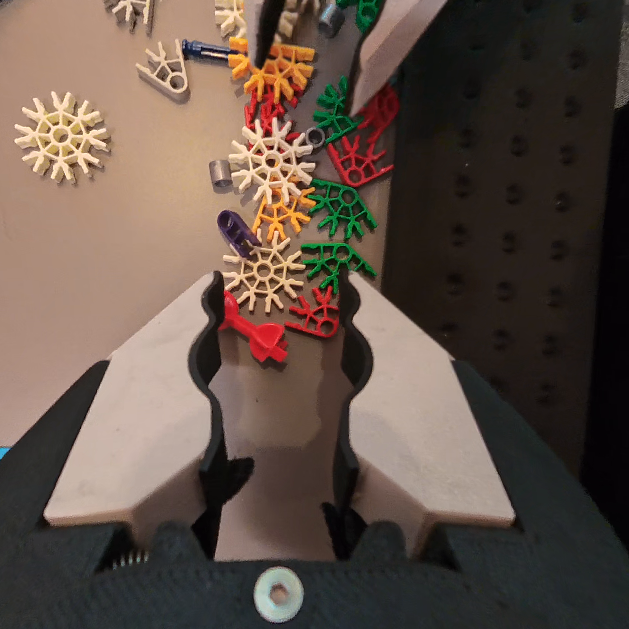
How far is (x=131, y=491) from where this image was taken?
62 mm

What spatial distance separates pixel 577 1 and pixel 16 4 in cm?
24.9

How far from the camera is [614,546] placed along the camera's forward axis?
6.2 centimetres

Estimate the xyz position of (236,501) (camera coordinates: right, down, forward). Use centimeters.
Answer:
(-3.8, 8.7, 18.2)

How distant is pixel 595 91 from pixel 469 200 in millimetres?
78

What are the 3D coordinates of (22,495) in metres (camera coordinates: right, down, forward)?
(-0.047, 0.029, 0.060)

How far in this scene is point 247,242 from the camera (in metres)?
0.181

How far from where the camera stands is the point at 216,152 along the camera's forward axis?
0.597ft

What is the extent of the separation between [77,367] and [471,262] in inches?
7.11

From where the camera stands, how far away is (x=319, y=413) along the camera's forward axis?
0.190m

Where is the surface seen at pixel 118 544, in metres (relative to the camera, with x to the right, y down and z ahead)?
(-0.030, 0.035, 0.058)

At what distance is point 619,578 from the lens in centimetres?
5.8

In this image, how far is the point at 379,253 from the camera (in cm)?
19.6

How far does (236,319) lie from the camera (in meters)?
0.171

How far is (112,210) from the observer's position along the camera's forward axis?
17.3 centimetres
